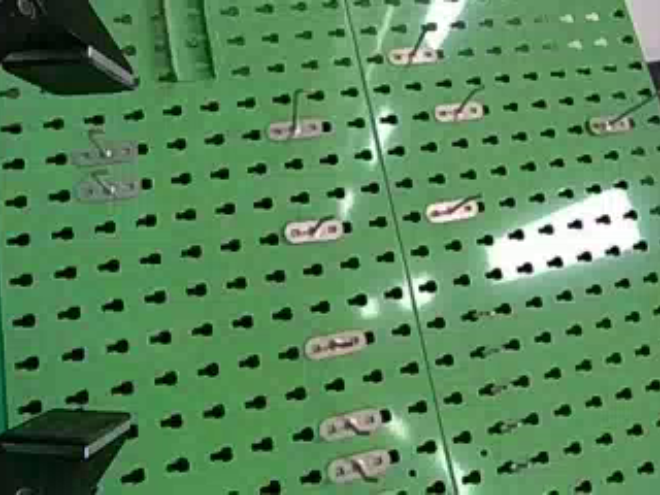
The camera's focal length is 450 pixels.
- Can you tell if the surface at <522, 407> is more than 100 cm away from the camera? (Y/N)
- N.
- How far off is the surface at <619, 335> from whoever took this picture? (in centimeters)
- That's 62.6 cm.
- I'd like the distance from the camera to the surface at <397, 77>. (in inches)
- 26.2 in or so.
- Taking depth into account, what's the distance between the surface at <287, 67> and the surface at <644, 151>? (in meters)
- Estimated: 0.581 m.
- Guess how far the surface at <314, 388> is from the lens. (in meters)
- Maybe 0.550 m.
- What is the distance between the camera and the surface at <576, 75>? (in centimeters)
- Its depth is about 71.3 cm.
